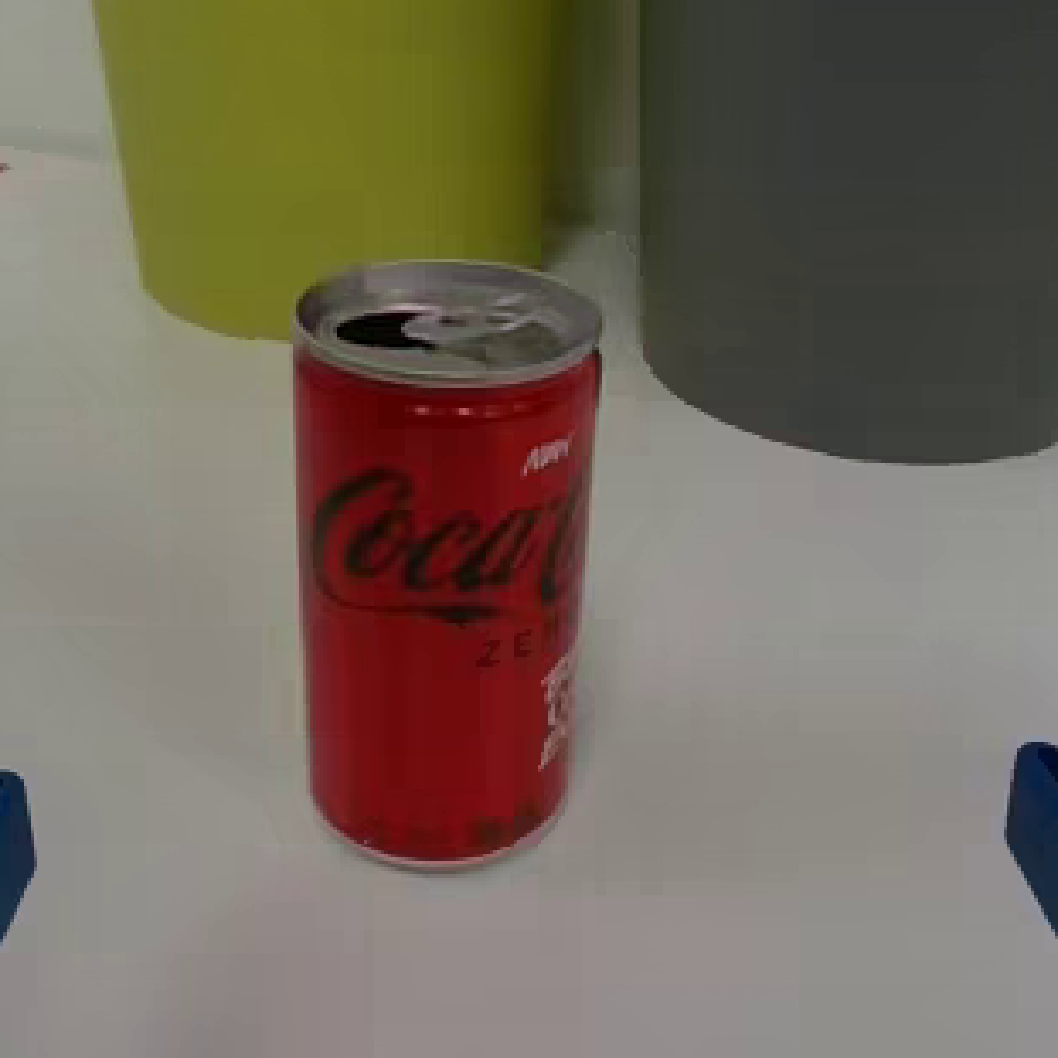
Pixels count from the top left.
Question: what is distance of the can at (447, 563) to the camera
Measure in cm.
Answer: 21.7 centimetres

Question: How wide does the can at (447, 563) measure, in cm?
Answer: 4.9 centimetres

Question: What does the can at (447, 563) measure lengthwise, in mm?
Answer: 111 millimetres

